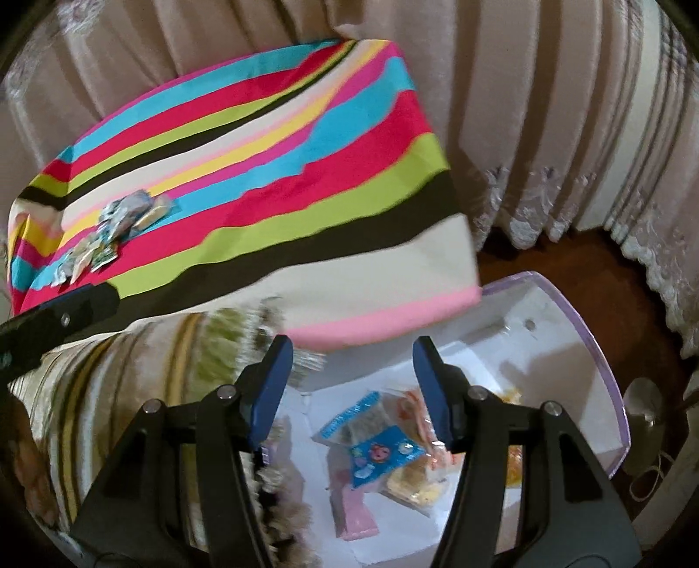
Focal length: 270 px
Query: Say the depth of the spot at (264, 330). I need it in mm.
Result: approx. 182 millimeters
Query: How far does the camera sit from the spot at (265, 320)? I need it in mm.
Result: approx. 189 millimeters
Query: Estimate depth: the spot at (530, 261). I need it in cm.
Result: approx. 91.0 centimeters
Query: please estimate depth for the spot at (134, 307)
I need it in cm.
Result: approx. 22.2 centimeters
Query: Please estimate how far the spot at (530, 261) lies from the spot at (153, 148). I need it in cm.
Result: approx. 126.6 centimeters
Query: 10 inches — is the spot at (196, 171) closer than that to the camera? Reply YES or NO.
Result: NO
